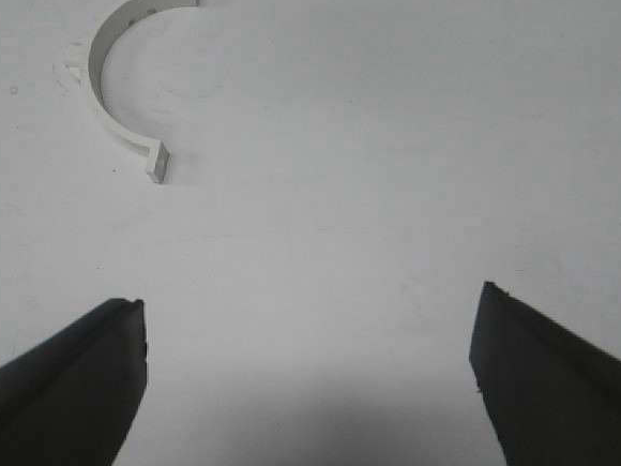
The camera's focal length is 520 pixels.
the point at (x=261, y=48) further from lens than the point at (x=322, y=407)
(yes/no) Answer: yes
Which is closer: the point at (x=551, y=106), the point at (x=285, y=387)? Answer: point at (x=285, y=387)
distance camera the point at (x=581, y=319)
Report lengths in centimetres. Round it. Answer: 31
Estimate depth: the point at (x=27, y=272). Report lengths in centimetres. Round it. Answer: 31
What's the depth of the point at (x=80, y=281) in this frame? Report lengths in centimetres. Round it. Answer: 31
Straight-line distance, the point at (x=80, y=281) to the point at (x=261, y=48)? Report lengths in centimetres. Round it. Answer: 19
